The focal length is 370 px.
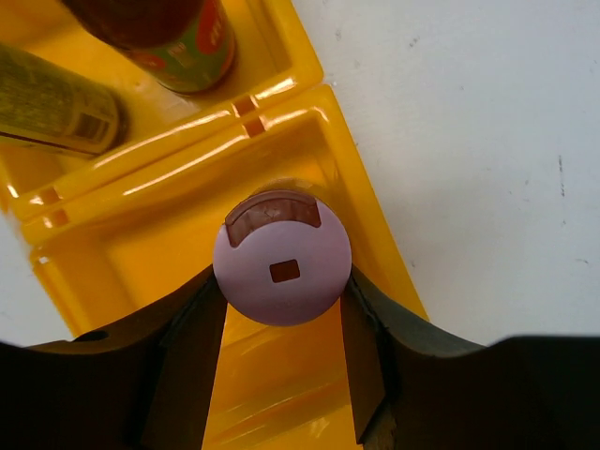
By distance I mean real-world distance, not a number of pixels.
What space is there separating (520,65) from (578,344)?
0.24 meters

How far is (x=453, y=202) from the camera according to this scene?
23.0cm

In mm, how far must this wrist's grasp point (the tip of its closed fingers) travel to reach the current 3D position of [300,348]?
98

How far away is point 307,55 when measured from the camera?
0.468 feet

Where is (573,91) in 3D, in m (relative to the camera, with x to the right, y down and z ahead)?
(0.168, -0.086, 0.224)

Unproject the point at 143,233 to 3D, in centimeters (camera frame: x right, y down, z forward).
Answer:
(-9.6, 0.2, 22.4)

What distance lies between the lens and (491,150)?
0.23m

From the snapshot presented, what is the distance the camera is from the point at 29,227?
0.15 m

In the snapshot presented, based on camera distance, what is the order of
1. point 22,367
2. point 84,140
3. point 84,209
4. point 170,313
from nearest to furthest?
1. point 22,367
2. point 170,313
3. point 84,209
4. point 84,140

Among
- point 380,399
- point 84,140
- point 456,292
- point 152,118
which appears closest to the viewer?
point 380,399

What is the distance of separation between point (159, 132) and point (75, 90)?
0.187ft

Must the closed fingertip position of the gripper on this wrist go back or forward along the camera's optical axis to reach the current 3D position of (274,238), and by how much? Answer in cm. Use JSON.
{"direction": "back", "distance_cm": 3.2}

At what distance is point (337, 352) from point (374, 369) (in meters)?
0.16

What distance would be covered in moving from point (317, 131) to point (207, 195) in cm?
9.3

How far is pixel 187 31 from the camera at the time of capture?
13.8cm

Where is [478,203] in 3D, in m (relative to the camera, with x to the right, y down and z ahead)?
(0.113, -0.017, 0.231)

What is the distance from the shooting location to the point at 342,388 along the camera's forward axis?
16.8 cm

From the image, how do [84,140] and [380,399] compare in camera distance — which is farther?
[84,140]

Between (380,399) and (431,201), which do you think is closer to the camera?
(380,399)

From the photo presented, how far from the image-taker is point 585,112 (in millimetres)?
226

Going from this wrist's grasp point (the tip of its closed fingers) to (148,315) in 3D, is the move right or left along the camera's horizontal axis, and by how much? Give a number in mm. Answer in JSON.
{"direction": "left", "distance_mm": 31}

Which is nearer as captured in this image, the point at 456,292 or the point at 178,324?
the point at 178,324

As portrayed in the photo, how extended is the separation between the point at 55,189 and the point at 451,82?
217 millimetres

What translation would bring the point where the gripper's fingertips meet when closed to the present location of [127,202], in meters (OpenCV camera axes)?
(-0.065, -0.028, 0.003)

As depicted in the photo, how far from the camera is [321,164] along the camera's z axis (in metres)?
0.22

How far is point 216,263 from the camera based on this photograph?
120 millimetres
